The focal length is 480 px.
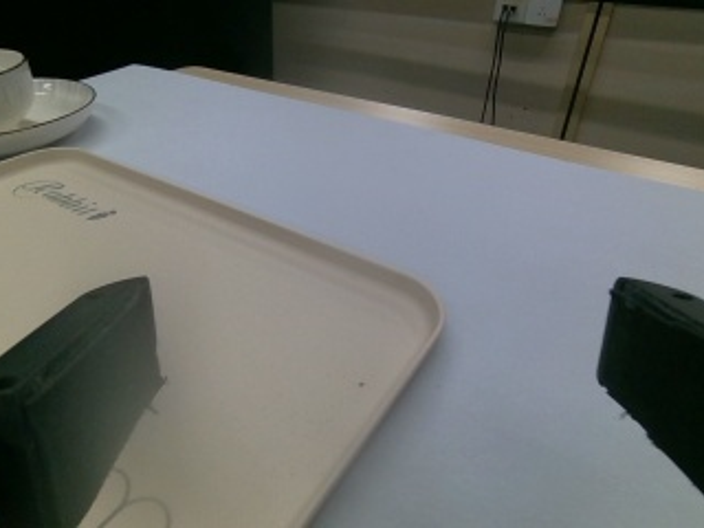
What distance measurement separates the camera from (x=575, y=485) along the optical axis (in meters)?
0.182

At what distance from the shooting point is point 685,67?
3.947ft

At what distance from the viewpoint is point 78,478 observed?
6.6 cm

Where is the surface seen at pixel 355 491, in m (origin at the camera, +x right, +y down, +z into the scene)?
(0.001, 0.085, 0.178)

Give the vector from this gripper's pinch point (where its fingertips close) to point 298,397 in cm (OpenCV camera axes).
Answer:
(-2.8, 5.2, 9.8)

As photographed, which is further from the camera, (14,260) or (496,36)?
(496,36)

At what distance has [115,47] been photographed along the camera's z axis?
99.3 centimetres

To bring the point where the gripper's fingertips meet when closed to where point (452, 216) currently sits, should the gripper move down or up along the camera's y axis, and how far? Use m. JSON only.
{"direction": "up", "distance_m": 0.040}

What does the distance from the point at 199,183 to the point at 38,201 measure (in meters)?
0.117

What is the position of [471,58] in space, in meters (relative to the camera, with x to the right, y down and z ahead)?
(0.349, -0.600, 1.403)

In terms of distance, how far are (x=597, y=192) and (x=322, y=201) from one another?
0.687 feet

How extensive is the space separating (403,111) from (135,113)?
1.006 ft

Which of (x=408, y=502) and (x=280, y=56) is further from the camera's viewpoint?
(x=280, y=56)

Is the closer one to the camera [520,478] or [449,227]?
[520,478]

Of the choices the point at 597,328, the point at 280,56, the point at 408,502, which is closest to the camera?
the point at 408,502

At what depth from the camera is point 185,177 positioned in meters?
0.383

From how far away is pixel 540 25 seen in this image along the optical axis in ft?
4.214

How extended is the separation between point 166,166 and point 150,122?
11.4cm

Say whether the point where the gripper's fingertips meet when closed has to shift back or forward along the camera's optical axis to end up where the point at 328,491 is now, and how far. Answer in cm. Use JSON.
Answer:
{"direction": "forward", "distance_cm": 5.6}

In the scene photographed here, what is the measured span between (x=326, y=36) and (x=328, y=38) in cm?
1.1

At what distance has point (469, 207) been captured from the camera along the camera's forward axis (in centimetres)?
34.9

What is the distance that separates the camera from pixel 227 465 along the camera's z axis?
0.601 ft

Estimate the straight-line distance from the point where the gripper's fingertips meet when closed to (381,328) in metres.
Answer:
0.135

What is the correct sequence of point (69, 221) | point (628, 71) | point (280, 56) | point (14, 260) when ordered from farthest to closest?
point (280, 56) > point (628, 71) > point (69, 221) > point (14, 260)

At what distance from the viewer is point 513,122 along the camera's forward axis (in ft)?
4.749

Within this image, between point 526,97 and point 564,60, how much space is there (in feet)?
0.433

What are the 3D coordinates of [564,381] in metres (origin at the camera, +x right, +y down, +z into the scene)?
(0.097, 0.054, 0.222)
